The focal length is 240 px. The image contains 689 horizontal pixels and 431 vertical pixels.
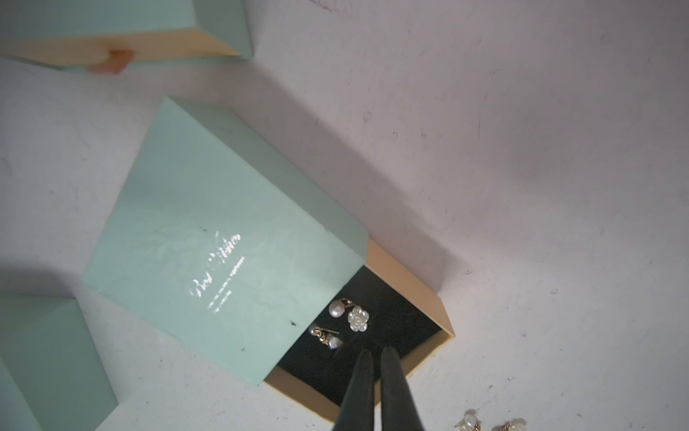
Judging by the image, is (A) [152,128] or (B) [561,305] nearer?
(A) [152,128]

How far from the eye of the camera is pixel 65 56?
9.7cm

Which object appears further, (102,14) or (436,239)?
(436,239)

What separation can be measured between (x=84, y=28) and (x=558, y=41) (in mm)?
184

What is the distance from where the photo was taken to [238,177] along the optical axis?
0.09 meters

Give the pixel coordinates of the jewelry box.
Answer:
(223, 231)

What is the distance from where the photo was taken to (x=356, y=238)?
11.3 cm

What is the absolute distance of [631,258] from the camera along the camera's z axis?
0.460 feet

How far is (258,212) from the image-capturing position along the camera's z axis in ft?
0.31

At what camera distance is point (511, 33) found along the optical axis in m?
0.11

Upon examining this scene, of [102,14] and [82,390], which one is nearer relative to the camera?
[102,14]

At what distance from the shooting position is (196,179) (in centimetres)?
9.3

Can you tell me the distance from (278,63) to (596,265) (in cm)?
20.3

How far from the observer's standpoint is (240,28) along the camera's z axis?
0.10 metres

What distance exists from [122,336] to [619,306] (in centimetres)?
32.1

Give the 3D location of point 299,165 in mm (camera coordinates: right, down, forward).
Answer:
(-27, -27, 125)

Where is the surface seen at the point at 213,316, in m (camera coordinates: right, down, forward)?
(-0.064, 0.041, 0.111)

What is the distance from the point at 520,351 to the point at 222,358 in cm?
18.3
